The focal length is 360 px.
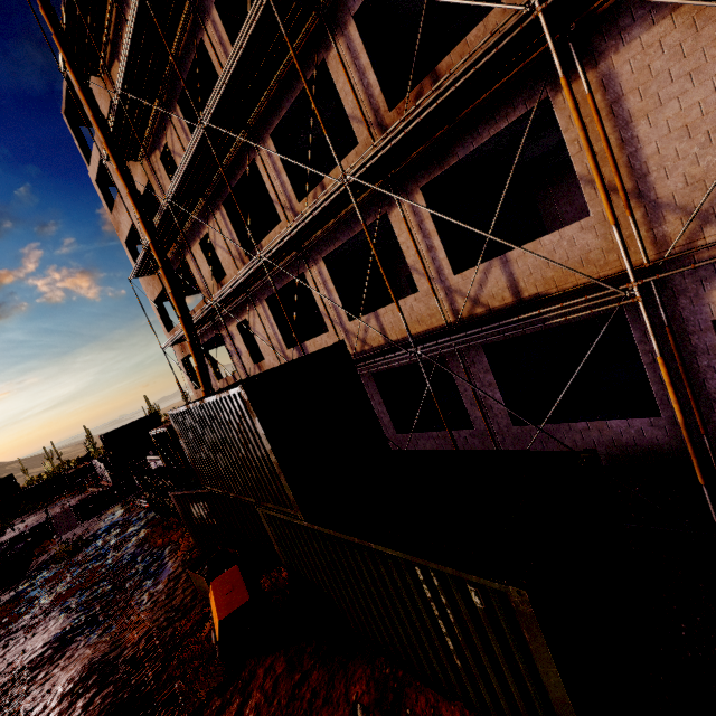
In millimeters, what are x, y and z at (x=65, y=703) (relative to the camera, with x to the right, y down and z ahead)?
(-6569, 7750, 8039)

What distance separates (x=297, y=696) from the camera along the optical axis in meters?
6.12

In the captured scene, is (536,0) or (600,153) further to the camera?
(600,153)

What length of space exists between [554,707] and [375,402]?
8.81 meters

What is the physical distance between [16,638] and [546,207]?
27.6 m

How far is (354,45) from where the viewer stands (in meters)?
8.22

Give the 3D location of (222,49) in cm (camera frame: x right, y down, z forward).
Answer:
(-419, -950, 1103)

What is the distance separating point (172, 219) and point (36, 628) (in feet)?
52.4

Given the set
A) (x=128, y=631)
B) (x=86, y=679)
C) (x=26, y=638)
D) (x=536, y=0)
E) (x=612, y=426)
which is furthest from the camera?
(x=26, y=638)

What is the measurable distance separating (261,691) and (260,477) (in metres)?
3.75

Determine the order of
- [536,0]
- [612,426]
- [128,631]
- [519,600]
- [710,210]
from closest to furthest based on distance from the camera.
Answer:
[519,600]
[536,0]
[710,210]
[612,426]
[128,631]

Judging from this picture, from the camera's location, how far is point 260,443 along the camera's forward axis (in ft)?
21.2

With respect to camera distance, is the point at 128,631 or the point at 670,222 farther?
the point at 128,631

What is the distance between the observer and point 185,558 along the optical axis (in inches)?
511

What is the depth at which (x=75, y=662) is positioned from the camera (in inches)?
375

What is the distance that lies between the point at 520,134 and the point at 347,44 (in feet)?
15.7

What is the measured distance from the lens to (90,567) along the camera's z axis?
1678 centimetres

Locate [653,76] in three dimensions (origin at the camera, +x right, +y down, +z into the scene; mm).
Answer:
(4417, -4200, 5344)

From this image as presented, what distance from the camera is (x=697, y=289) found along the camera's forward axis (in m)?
5.84

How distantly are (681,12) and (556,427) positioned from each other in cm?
716

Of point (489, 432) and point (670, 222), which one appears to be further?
point (489, 432)

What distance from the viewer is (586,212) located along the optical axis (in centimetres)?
1620

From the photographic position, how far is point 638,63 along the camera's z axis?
5.40m
